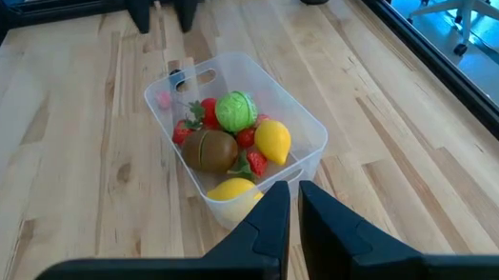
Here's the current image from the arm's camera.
width of the produce at x=236, y=108 (cm)? Number only.

4.8

Compared to 2 centimetres, is the yellow lemon at x=272, y=135 wider? Write 1 for yes and 0 for no.

1

